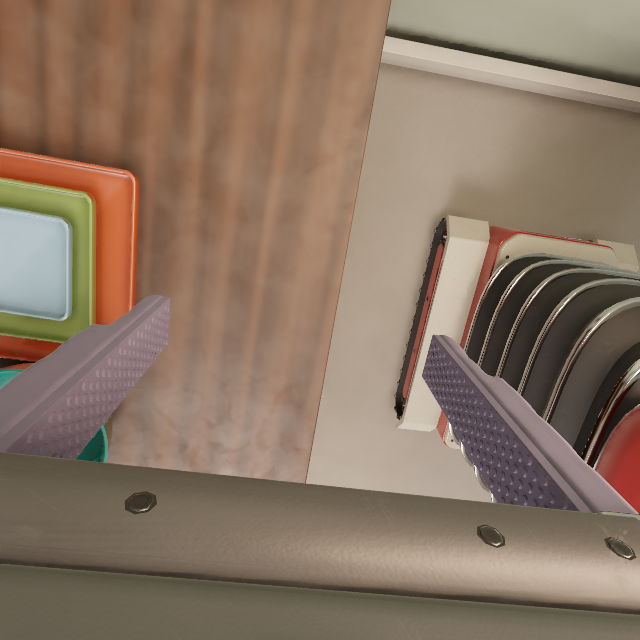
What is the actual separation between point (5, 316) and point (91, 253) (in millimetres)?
117

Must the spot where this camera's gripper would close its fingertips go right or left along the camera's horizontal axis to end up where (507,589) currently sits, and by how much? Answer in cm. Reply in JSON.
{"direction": "right", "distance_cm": 3.7}

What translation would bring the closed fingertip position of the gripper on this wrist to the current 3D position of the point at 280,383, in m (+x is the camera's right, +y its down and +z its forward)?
(-0.034, 0.061, 0.251)

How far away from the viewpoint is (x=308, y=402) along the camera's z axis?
0.468m

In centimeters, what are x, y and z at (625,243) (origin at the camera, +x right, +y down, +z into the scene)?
(87.2, -21.8, 119.0)

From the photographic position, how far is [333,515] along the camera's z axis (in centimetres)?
7.0

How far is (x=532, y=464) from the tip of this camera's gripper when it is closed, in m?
0.118

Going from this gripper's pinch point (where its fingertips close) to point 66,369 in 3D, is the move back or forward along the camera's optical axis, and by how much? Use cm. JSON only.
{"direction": "back", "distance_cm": 8.8}

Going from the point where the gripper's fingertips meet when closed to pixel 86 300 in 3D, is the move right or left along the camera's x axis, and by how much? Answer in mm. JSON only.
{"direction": "left", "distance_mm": 221}

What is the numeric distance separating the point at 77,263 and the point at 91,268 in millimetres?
19

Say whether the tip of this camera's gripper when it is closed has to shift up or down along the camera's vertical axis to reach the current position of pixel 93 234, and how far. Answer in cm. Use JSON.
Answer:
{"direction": "up", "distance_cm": 8.8}

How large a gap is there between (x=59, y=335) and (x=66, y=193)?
0.141 meters

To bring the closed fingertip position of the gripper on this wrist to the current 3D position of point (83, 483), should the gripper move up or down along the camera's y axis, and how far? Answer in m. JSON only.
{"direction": "down", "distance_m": 0.018}

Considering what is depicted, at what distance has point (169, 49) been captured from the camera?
0.352m

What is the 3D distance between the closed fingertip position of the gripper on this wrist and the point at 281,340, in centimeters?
23.7

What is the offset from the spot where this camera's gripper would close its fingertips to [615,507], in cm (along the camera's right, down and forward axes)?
(8.1, 3.6, -10.7)

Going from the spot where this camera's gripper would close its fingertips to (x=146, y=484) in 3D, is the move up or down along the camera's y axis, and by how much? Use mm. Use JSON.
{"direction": "down", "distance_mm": 18}

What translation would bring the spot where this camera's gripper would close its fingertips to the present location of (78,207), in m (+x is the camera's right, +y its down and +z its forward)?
(-0.213, -0.113, 0.175)

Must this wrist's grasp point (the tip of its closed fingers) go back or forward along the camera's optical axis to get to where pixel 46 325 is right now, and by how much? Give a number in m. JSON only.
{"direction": "forward", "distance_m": 0.210}

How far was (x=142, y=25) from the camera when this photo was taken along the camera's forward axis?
34.6cm
